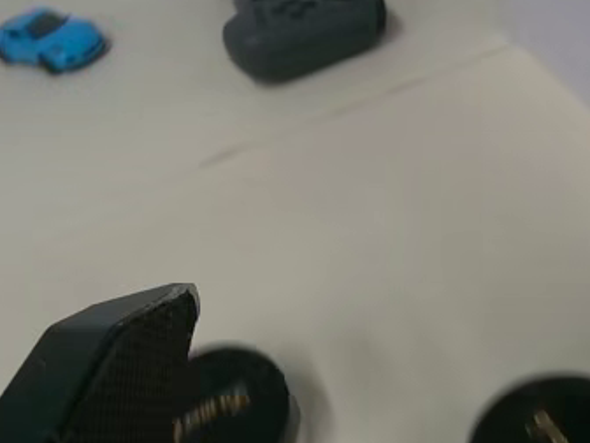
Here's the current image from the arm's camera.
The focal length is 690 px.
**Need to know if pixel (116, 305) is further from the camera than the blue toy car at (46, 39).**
no

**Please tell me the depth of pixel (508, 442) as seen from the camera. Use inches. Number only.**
6.9

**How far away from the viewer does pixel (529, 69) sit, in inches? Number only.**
13.5

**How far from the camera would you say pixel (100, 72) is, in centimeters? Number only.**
48.3

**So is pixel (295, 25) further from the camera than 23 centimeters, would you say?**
yes

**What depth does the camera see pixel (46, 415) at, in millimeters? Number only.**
65

